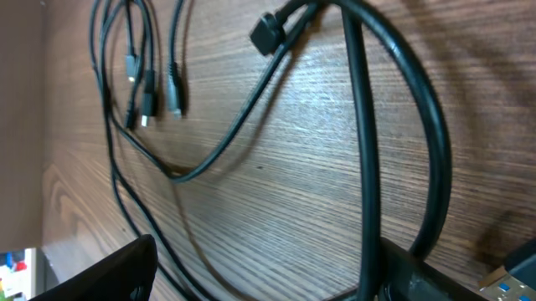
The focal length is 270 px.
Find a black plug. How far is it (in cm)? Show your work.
Location: (149, 91)
Edges: (147, 124), (151, 70)
Size in the image = sqrt((151 - 147)**2 + (124 - 70)**2) = 54 px
Actual size ~ 5.0 cm
Distance = focal length * actual size / size in the image = 270 * 5.0 / 54 = 25.0 cm
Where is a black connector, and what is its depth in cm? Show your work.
Location: (266, 36)
Edges: (256, 25), (279, 45)
Size in the image = sqrt((279 - 256)**2 + (45 - 25)**2) = 30 px
Actual size ~ 1.7 cm
Distance = focal length * actual size / size in the image = 270 * 1.7 / 30 = 15.3 cm
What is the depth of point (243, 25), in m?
0.174
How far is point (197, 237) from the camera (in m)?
0.213
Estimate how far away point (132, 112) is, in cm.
28.1
